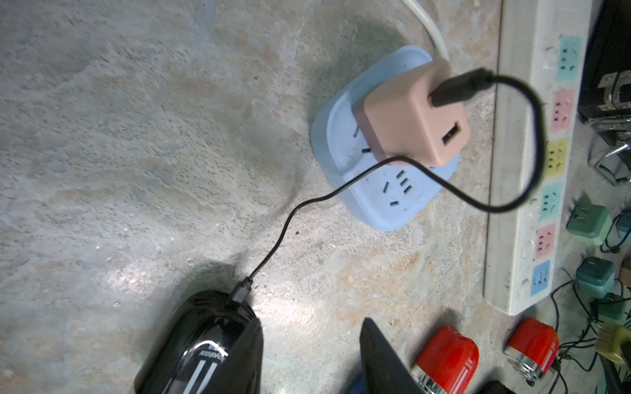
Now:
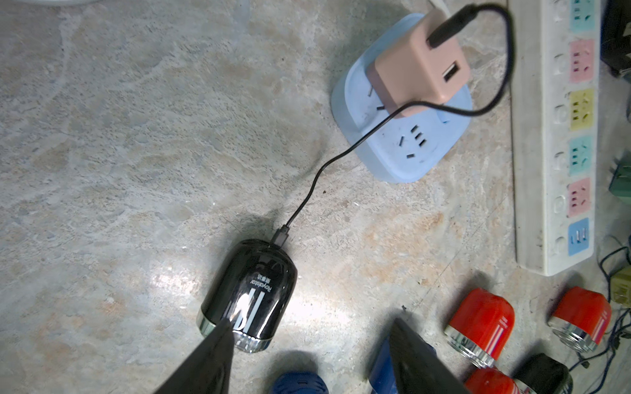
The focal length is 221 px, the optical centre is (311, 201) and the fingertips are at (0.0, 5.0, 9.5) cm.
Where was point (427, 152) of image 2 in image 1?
[411, 199]
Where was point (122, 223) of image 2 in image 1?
[26, 276]
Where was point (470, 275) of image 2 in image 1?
[440, 312]
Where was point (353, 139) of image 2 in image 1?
[334, 180]
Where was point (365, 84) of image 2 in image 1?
[351, 123]
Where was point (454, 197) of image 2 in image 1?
[432, 236]
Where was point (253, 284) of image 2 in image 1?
[203, 355]
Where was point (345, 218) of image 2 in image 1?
[318, 261]
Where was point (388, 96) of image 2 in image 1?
[377, 143]
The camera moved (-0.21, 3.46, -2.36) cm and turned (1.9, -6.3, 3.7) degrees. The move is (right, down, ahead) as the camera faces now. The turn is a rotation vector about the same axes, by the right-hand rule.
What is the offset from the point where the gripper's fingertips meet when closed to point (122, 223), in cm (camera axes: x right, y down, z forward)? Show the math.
Same point in image 1: (26, 276)
Lens distortion: small
Without the rotation = (26, 276) rotated by (-1.9, 6.3, -3.7) degrees = (85, 290)
Shift in y = 290 - 223 = 67 px
Pixels from centre = 290 - 201 = 89 px
Depth = (focal length * move down - pixels from centre * move ahead) / shift = (221 * 3.46 - 89 * (-2.36)) / 67 = (764.66 - (-210.04)) / 67 = 974.7 / 67 = 14.5 cm
Right of the camera = (x - centre x) * depth / focal length = (122 - 311) * 14.5 / 221 = -12.4 cm
Down from the camera = (y - centre y) * depth / focal length = (223 - 201) * 14.5 / 221 = 1.4 cm
Offset = (right, down, depth) - fingertips = (-12.4, 1.4, 14.5) - (0.0, 5.0, 9.5) = (-12.4, -3.6, 5.0) cm
Between the fingers? no
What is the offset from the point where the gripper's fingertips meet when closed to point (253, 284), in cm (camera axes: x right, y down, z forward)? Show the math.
Same point in image 1: (203, 355)
Lens distortion: small
Without the rotation = (203, 355) rotated by (-1.9, 6.3, -3.7) degrees = (239, 365)
Shift in y = 365 - 284 = 81 px
Pixels from centre = 365 - 201 = 164 px
Depth = (focal length * move down - pixels from centre * move ahead) / shift = (221 * 3.46 - 164 * (-2.36)) / 81 = (764.66 - (-387.04)) / 81 = 1151.7 / 81 = 14.2 cm
Right of the camera ≈ -3.7 cm
Down from the camera ≈ 5.0 cm
Offset = (right, down, depth) - fingertips = (-3.7, 5.0, 14.2) - (0.0, 5.0, 9.5) = (-3.7, 0.0, 4.7) cm
Between the fingers? no
